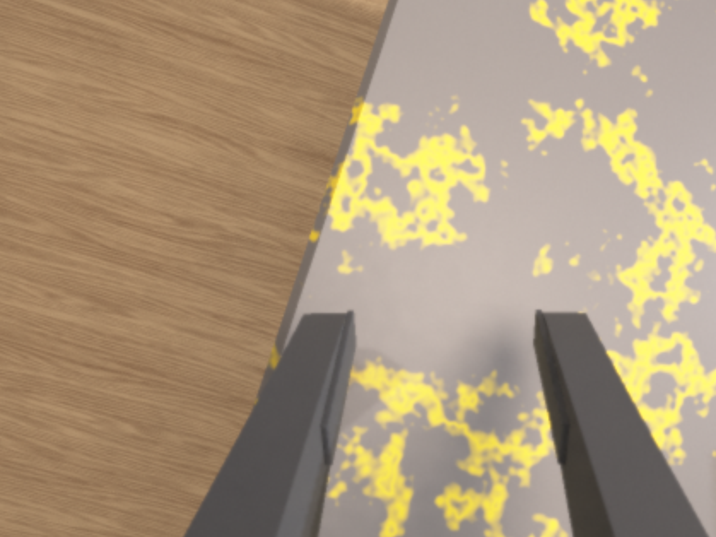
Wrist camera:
The spot at pixel (641, 123): how do the jaws need to move on all three axes to get there? Give it in m. Answer in JSON. Positive means right and up and forward.
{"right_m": 0.042, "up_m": 0.021, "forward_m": 0.046}

to reach the spot at pixel (660, 298) do the jaws go right? Answer in JSON.
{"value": true}

What forward distance along the gripper's pointing direction separates the fingertips from the spot at pixel (660, 298)? Give it in m. Answer in JSON.
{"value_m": 0.024}

